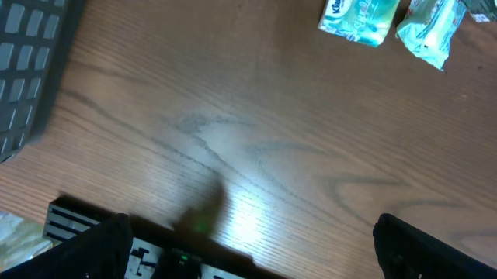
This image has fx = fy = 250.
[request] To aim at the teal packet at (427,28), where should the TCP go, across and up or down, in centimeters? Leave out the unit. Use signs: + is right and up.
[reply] +18.3, +6.3
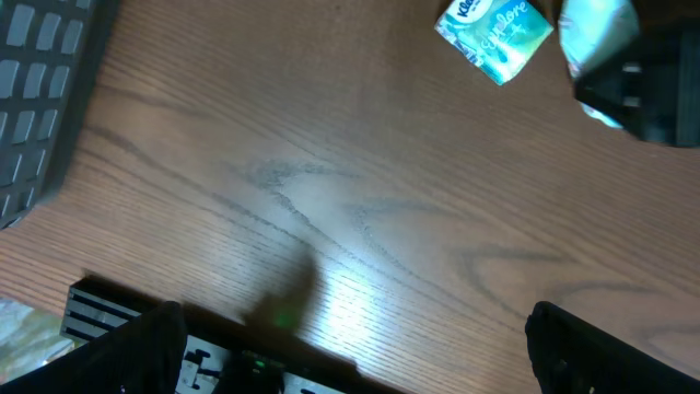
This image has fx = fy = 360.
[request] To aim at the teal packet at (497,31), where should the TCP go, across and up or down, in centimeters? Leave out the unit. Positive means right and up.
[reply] +11.1, +6.8
